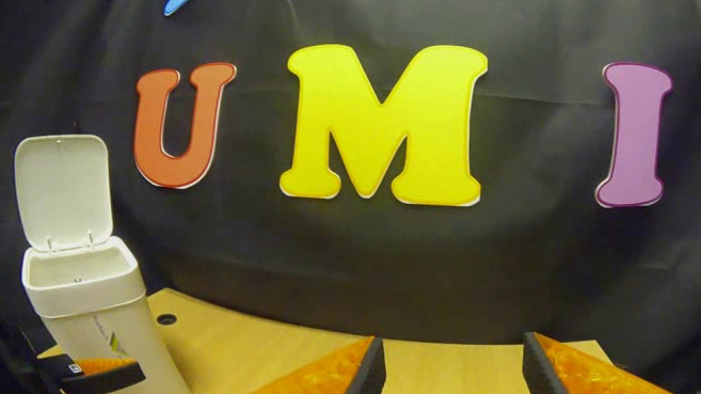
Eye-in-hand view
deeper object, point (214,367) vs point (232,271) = point (232,271)
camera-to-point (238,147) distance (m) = 0.66
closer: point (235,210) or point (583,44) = point (583,44)
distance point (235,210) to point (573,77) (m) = 0.71
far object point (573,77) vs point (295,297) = point (295,297)
